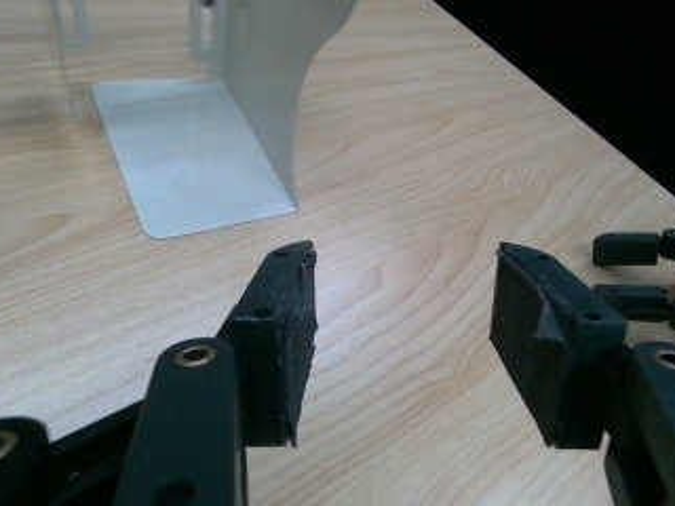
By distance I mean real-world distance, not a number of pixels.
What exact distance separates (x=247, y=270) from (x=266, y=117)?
102 mm

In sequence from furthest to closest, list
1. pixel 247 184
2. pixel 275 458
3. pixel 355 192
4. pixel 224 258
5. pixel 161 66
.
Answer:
pixel 161 66 > pixel 355 192 > pixel 247 184 > pixel 224 258 > pixel 275 458

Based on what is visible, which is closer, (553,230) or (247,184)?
(247,184)

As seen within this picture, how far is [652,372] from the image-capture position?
0.199 ft

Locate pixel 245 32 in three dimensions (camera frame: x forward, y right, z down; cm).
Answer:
(28.1, -5.6, -13.5)

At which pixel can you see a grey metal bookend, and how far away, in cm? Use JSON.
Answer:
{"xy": [199, 159], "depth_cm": 27.8}

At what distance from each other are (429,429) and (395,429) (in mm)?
17

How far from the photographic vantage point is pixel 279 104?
263 mm

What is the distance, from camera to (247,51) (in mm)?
285

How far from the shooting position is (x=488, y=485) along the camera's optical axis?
0.199 metres

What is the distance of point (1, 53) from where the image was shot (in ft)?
0.948

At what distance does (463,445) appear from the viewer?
207 millimetres

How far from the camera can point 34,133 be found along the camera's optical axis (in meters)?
0.258

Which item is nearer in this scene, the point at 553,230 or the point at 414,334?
the point at 414,334

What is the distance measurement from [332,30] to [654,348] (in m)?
0.185

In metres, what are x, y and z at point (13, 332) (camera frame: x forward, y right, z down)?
(0.191, -0.132, 0.032)

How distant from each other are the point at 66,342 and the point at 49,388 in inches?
0.78

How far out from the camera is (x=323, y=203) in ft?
0.929
